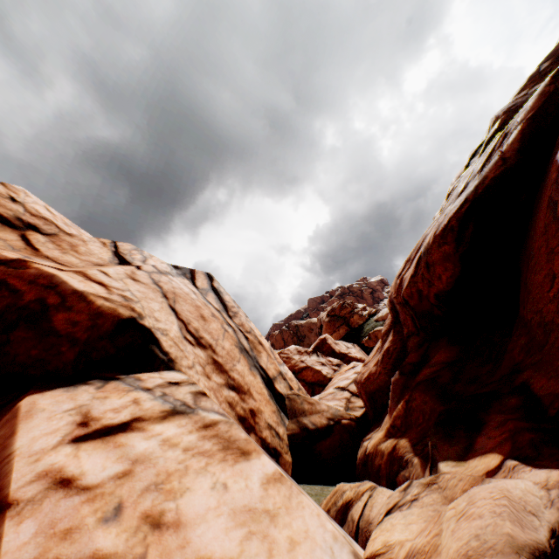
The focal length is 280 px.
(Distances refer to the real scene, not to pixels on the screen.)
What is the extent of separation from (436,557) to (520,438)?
2294 millimetres

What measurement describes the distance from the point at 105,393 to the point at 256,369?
852 centimetres

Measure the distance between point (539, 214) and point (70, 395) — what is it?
33.9 feet

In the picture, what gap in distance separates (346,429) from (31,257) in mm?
14259

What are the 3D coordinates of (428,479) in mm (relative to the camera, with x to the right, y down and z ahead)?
(2560, 3431, 4805)

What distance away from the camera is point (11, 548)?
11.2 feet

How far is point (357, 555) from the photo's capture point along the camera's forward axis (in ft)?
12.8

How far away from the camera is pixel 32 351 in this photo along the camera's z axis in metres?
6.88

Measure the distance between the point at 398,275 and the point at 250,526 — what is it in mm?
10014

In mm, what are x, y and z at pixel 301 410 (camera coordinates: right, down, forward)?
(1138, 6717, 14281)

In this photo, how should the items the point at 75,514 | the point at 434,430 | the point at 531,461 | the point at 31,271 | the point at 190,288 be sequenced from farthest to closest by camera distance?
the point at 190,288
the point at 31,271
the point at 434,430
the point at 75,514
the point at 531,461

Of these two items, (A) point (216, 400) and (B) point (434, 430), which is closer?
(B) point (434, 430)

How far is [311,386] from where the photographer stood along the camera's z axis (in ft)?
89.3

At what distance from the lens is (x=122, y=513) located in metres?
3.96

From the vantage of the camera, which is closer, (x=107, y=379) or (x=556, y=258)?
(x=556, y=258)

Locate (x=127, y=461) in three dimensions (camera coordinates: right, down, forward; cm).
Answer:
(-263, 314, 482)

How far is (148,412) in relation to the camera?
6.16 metres

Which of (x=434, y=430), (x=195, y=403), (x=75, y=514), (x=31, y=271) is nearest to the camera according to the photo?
(x=75, y=514)

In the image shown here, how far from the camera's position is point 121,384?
702 centimetres

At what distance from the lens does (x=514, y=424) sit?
3.90 meters

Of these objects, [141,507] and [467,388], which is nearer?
[141,507]

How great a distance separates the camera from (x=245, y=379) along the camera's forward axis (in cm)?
1293

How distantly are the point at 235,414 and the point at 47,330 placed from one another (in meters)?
6.84
